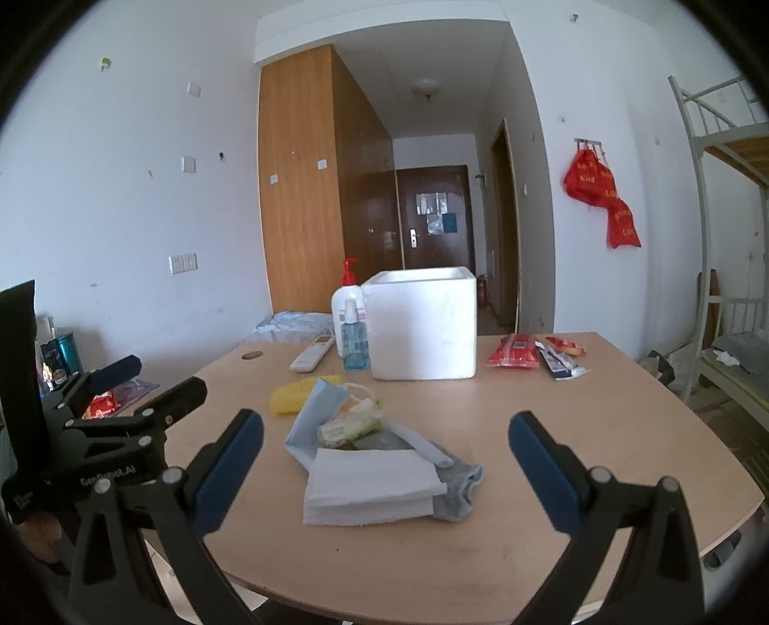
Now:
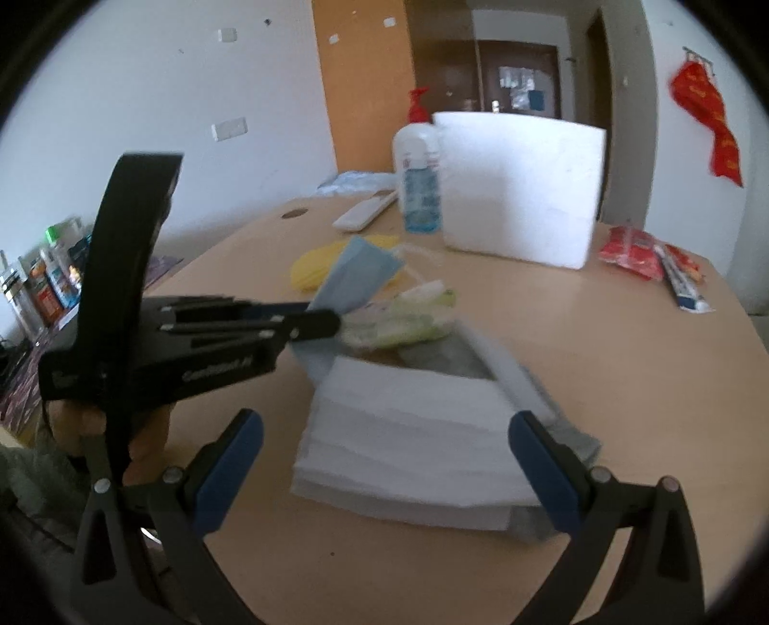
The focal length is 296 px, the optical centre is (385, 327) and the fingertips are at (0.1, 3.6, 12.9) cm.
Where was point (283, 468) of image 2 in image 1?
[295, 512]
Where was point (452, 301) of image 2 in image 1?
[380, 407]
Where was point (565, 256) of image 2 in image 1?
[458, 371]
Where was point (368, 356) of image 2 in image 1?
[337, 447]
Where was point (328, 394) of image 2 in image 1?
[317, 466]
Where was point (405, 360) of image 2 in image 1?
[358, 447]
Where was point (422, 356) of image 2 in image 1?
[368, 444]
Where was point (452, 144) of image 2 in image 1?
[374, 307]
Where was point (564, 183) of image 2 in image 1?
[450, 323]
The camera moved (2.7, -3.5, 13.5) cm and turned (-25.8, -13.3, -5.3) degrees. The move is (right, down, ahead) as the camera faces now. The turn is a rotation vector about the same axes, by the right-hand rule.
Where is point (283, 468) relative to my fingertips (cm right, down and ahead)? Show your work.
Same point in image 1: (295, 512)
Lens distortion: too large to triangulate
Depth ~ 15.2 cm
Right of the camera ~ -6.0 cm
Down from the camera ~ 8.3 cm
Offset = (right, down, depth) - fingertips = (-6.0, 8.3, 15.2) - (0.1, 3.6, 12.9) = (-6.1, 4.7, 2.3) cm
Between the fingers? no
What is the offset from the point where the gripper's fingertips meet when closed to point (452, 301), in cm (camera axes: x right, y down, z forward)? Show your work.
Same point in image 1: (380, 407)
Lens distortion: too large to triangulate
Depth ~ 19.8 cm
Right of the camera = (x - centre x) * depth / focal length = (452 - 385) * 19.8 / 296 = 4.5 cm
Down from the camera = (y - centre y) * depth / focal length = (301 - 327) * 19.8 / 296 = -1.7 cm
Offset = (right, down, depth) - fingertips = (4.5, -1.7, 19.8) - (0.1, 3.6, 12.9) = (4.4, -5.3, 6.9) cm
Between the fingers? no
